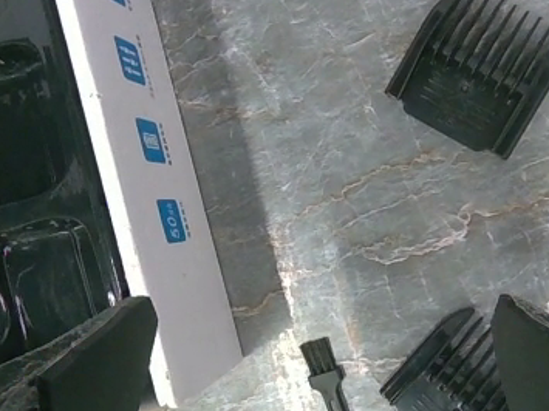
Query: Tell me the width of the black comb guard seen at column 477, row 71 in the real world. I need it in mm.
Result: 49 millimeters wide.
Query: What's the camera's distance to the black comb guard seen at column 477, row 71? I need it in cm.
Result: I'd estimate 20.7 centimeters.
